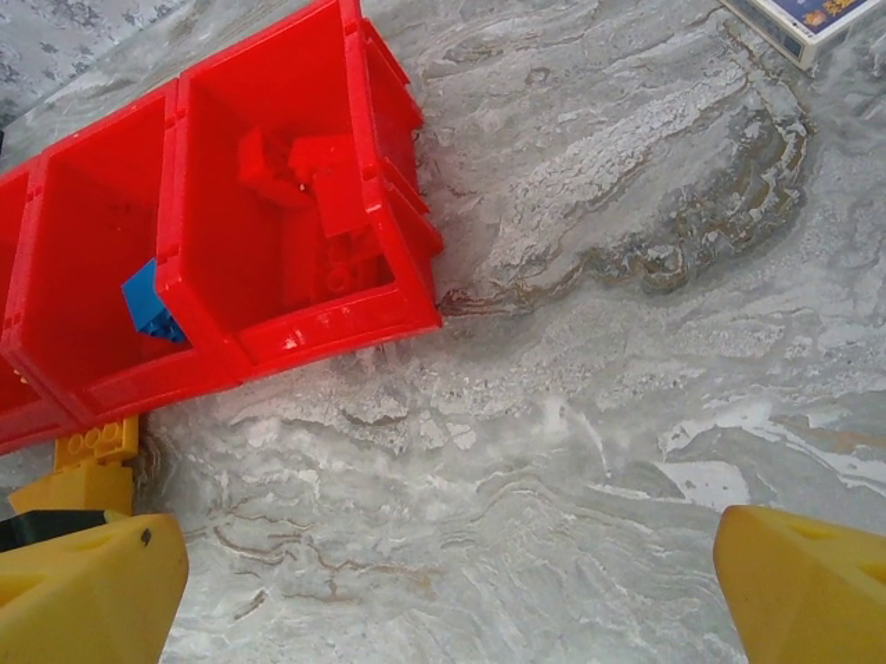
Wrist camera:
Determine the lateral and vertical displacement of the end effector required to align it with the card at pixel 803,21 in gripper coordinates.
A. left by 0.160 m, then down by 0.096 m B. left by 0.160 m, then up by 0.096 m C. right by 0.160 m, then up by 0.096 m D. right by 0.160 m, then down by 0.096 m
C
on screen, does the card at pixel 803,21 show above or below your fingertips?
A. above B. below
A
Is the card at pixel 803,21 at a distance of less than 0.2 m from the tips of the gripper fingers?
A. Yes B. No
B
